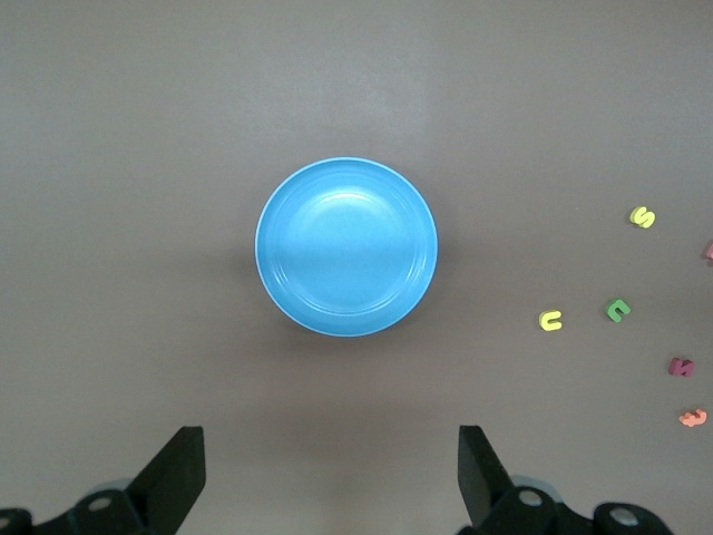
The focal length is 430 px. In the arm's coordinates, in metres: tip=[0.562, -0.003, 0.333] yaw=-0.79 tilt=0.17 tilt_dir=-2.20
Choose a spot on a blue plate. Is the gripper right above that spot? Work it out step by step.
Blue plate: at (348, 242)
Where the gripper would land: (341, 252)
Error right in the image ~ 0.007 m
Error up in the image ~ 0.011 m
Image right, in the arm's axes = (cos(yaw), sin(yaw)) = (cos(-0.79), sin(-0.79)) = (0.704, -0.710)
Image up, in the arm's axes = (-sin(yaw), cos(yaw)) = (0.710, 0.704)
Move = error right * image right + error up * image up = 0.007 * (0.704, -0.710) + 0.011 * (0.710, 0.704) = (0.013, 0.003) m
Target = tip + move = (0.562, -0.003) + (0.013, 0.003) = (0.575, 0.000) m
Distance to move = sqrt(0.013**2 + 0.003**2) = 0.013 m
Lined up (within 0.02 m)? 0.013 < 0.02, so yes
